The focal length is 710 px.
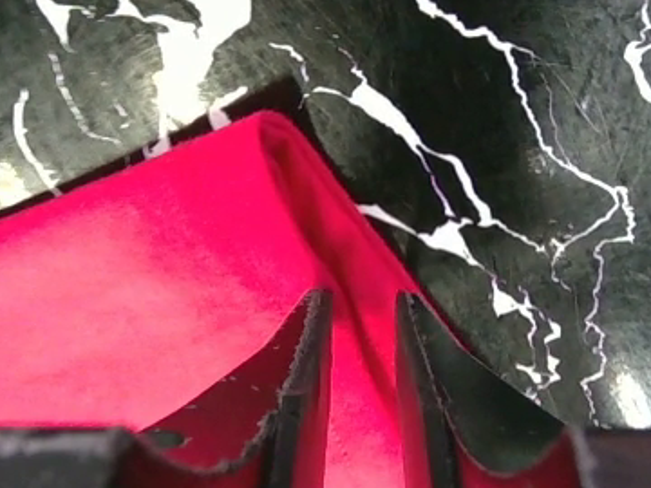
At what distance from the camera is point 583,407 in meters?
0.168

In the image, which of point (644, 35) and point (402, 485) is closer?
point (644, 35)

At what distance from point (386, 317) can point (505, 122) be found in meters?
0.050

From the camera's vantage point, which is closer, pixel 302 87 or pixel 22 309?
pixel 302 87

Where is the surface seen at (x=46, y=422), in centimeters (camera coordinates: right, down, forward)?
(-7.0, 4.4, 18.3)

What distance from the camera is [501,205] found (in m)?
0.144

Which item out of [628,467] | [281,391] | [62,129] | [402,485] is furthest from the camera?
[402,485]

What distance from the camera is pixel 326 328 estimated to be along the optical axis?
5.43 inches

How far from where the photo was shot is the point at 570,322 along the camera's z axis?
0.512 feet

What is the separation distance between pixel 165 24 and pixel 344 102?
0.121ft

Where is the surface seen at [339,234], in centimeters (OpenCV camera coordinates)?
(0.3, -0.2, 14.8)

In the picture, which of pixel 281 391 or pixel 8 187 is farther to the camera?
pixel 8 187

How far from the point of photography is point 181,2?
0.432 feet

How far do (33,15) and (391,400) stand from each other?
111 mm

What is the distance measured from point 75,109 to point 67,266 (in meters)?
0.036

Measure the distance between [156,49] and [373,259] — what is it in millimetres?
60

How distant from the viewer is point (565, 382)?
6.49 inches

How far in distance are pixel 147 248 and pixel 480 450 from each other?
102mm

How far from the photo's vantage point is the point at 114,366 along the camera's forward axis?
172 mm

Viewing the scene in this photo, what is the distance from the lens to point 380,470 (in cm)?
17.6

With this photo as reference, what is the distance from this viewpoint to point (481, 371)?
0.099 metres

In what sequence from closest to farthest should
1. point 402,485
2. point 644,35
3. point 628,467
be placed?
point 628,467, point 644,35, point 402,485

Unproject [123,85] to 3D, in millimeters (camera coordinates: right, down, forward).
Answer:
(-40, -31, 141)
